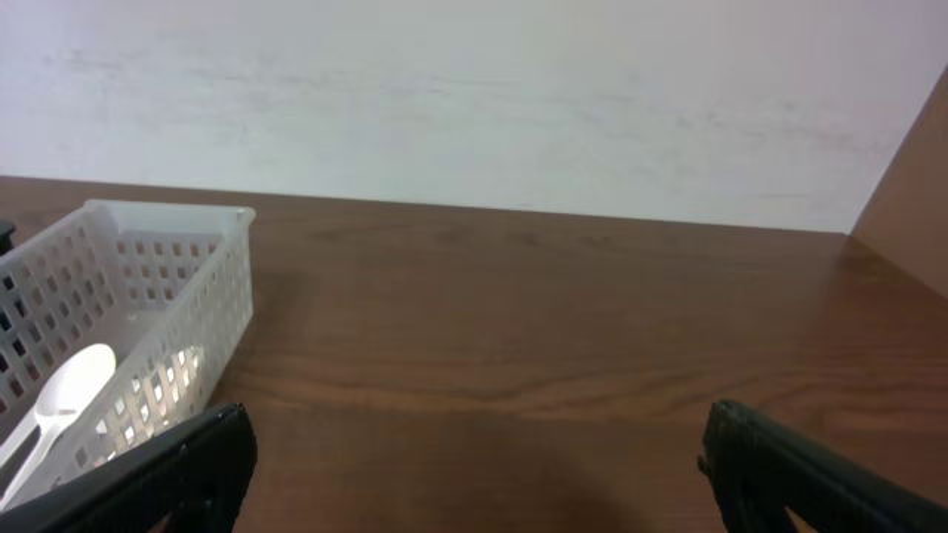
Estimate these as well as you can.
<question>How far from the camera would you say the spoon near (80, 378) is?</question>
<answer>11.8 inches</answer>
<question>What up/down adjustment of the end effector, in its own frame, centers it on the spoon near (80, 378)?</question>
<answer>down 4.6 inches</answer>
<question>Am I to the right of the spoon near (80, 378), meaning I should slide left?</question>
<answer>yes</answer>
